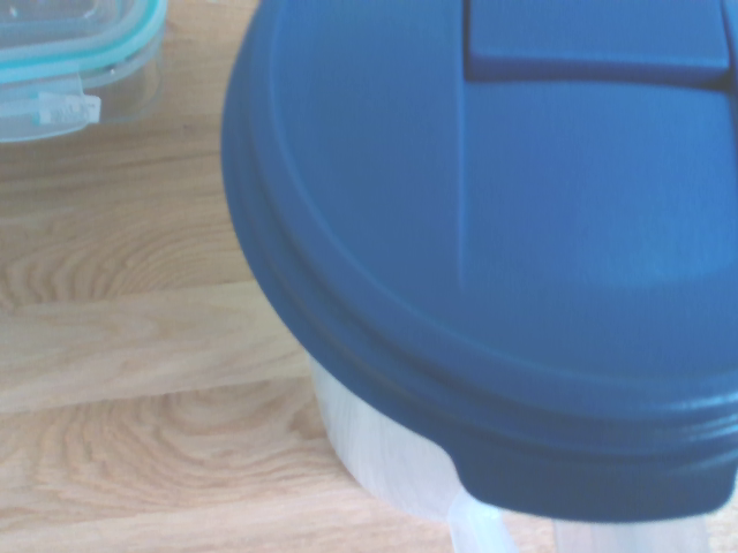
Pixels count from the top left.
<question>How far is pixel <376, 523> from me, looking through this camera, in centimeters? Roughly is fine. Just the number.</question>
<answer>30</answer>
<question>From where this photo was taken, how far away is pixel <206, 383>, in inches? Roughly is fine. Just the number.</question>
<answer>13</answer>
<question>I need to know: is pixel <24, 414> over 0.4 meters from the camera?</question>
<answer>no</answer>
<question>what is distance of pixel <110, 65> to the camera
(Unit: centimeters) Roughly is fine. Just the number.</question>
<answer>32</answer>
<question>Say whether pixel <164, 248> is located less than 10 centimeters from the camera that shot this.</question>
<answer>no</answer>
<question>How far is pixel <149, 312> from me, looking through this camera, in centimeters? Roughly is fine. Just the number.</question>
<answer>33</answer>
